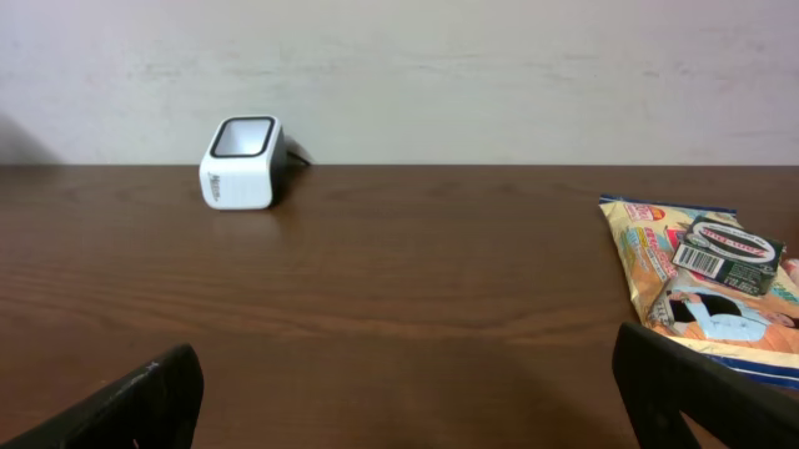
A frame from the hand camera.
### the white barcode scanner less than 110 centimeters from the end effector fingertips
Yep

### How far laterally do the gripper fingers have to travel to be aligned with the snack packet at (737, 326)?
Should be 23.6 centimeters to the right.

### Looking at the image, how far left or right of the fingertips is the barcode label?
Looks like 23.8 centimeters to the right.

### Does the TCP fall short of the barcode label after 30 centimeters along its heading?
Nope

### how far ahead of the gripper tips is the snack packet at (737, 326) along its axis
Something like 15.3 centimeters.

